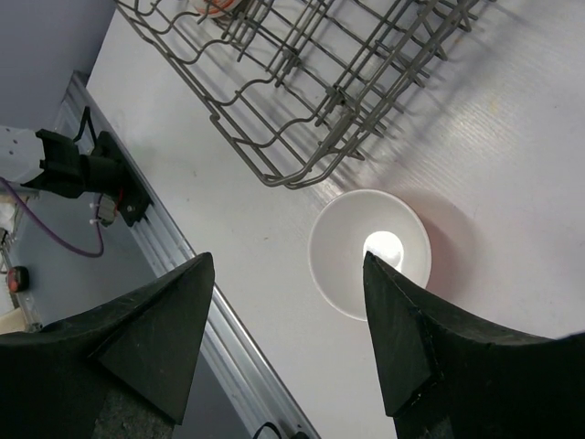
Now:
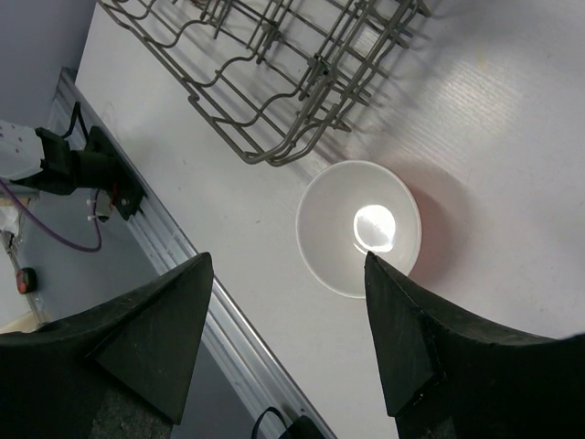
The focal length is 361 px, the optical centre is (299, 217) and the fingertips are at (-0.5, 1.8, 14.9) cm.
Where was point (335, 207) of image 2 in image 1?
[347, 231]
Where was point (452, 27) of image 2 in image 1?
[466, 72]
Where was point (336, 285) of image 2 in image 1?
[343, 306]
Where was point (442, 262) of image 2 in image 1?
[448, 290]
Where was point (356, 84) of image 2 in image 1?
[374, 117]
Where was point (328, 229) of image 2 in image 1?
[339, 252]
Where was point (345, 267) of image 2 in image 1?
[353, 289]
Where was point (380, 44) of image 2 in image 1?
[400, 82]
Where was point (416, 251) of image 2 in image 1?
[425, 278]
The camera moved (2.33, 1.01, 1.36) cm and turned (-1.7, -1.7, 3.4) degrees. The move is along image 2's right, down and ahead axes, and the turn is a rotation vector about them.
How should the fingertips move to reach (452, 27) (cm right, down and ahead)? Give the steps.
In image 1: (466, 72)
Lens distortion: small
Corrected for the turn = (466, 72) rotated by (1.7, 1.7, -3.4) degrees = (472, 47)
Parallax in x = 472 - 452 = 20 px
Pixels from centre = 472 - 299 = 173 px
Depth = (focal length * move right - pixels from centre * move ahead) / parallax = (361 * 2.33 - 173 * 1.36) / 20 = (841.13 - 235.28) / 20 = 605.85 / 20 = 30.3 cm
Right of the camera: about 12.9 cm
Down from the camera: about -16.1 cm
Offset = (right, down, depth) - fingertips = (12.9, -16.1, 30.3) - (-0.5, 1.8, 14.9) = (13.4, -17.9, 15.4) cm
Between the fingers? no
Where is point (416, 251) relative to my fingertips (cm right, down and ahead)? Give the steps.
In image 1: (425, 278)
Lens distortion: small
Corrected for the turn = (425, 278) rotated by (1.7, 1.7, -3.4) degrees = (440, 260)
Parallax in x = 440 - 416 = 24 px
Pixels from centre = 440 - 299 = 141 px
Depth = (focal length * move right - pixels from centre * move ahead) / parallax = (361 * 2.33 - 141 * 1.36) / 24 = (841.13 - 191.76) / 24 = 649.37 / 24 = 27.1 cm
Right of the camera = (x - centre x) * depth / focal length = (416 - 299) * 27.1 / 361 = 8.8 cm
Down from the camera = (y - centre y) * depth / focal length = (251 - 217) * 27.1 / 361 = 2.6 cm
Offset = (right, down, depth) - fingertips = (8.8, 2.6, 27.1) - (-0.5, 1.8, 14.9) = (9.3, 0.8, 12.2) cm
Between the fingers? no
